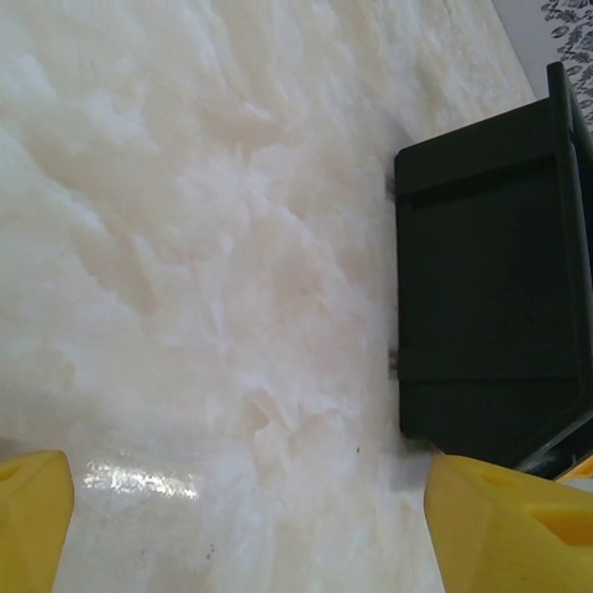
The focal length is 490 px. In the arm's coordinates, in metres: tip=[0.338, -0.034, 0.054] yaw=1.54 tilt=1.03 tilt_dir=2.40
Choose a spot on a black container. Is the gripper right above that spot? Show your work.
Black container: pixel (518, 377)
Going straight down, the gripper lands at: (128, 464)
Gap right in the picture ≈ 0.134 m
Gap up in the picture ≈ 0.028 m
Picture right, in the arm's axes = (cos(yaw), sin(yaw)) = (cos(1.54), sin(1.54)) = (0.031, 1.000)
Picture up, in the arm's axes = (-sin(yaw), cos(yaw)) = (-1.000, 0.031)
Move = gap right × picture right + gap up × picture up = 0.134 × (0.031, 1.000) + 0.028 × (-1.000, 0.031) = (-0.024, 0.135) m
New position = tip + move = (0.338, -0.034) + (-0.024, 0.135) = (0.314, 0.101) m
Distance to move = √((-0.024)² + 0.135²) = 0.137 m
Lined up (within 0.02 m)? 0.137 ≥ 0.02, so no
